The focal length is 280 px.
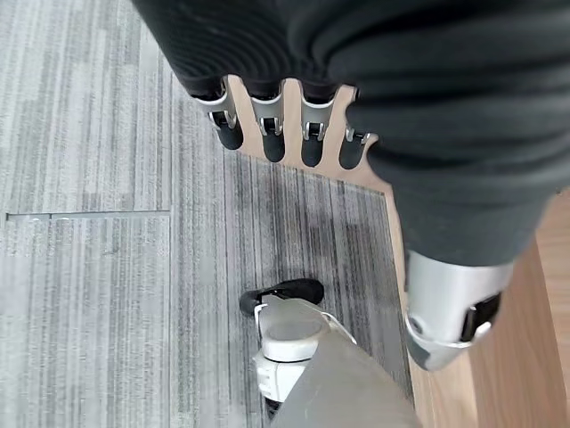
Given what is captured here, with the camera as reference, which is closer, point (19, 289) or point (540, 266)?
point (19, 289)

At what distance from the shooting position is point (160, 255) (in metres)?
0.591

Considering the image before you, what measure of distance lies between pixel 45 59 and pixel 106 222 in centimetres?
41.5

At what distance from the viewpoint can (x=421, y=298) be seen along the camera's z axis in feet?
0.235

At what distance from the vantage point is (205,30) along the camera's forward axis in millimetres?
61

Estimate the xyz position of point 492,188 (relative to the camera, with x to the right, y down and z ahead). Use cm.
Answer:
(3.3, -0.7, 4.7)

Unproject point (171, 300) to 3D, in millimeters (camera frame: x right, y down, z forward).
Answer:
(-244, 147, 577)

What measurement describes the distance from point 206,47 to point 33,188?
2.369ft

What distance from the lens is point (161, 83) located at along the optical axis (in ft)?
2.187

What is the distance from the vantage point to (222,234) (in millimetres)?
618

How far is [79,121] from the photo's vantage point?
0.621m

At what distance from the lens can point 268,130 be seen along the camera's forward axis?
0.174m

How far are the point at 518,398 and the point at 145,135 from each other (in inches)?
38.40

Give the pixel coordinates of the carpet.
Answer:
(80, 267)

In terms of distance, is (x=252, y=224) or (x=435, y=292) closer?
(x=435, y=292)

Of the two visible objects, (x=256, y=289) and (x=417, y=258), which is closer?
(x=417, y=258)

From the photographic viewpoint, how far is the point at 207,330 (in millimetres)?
577

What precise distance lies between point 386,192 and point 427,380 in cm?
41.3
